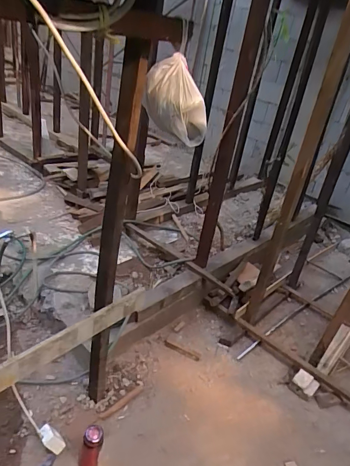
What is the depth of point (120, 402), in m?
1.73
